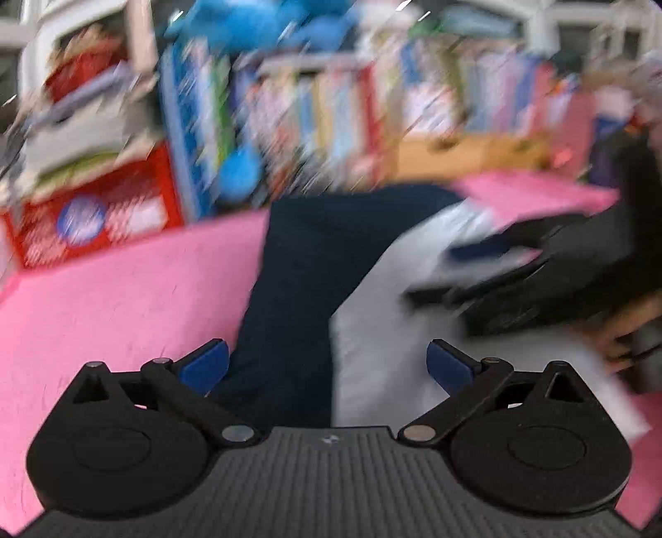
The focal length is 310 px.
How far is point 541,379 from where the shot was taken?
0.236ft

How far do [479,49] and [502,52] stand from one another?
65 mm

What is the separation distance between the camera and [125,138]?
302 millimetres

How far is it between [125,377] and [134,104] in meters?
0.41

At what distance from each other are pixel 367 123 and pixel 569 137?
50.1cm

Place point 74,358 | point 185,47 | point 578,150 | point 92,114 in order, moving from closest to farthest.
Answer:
point 74,358
point 92,114
point 185,47
point 578,150

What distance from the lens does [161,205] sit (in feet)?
1.37

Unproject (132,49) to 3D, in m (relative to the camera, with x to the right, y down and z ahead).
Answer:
(-0.300, -0.332, 0.306)

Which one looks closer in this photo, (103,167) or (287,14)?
(103,167)

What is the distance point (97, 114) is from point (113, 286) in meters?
0.23

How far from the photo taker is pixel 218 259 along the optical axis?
1.119 feet

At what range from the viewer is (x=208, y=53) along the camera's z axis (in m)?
0.36

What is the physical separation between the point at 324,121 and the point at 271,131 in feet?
0.32

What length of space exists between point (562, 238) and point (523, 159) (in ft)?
1.90

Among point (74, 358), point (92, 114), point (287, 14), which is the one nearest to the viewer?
point (74, 358)

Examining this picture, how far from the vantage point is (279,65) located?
41.5 centimetres

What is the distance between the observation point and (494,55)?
49.8 cm

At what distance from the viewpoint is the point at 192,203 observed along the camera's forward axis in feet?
1.46

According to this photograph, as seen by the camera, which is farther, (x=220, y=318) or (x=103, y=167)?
(x=103, y=167)

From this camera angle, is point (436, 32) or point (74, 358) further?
point (436, 32)

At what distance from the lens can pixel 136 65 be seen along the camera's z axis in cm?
31.8

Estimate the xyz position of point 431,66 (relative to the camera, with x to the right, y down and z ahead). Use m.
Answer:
(0.210, -0.421, 0.517)

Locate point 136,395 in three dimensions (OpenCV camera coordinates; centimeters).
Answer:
(-6.0, 3.9, 7.7)
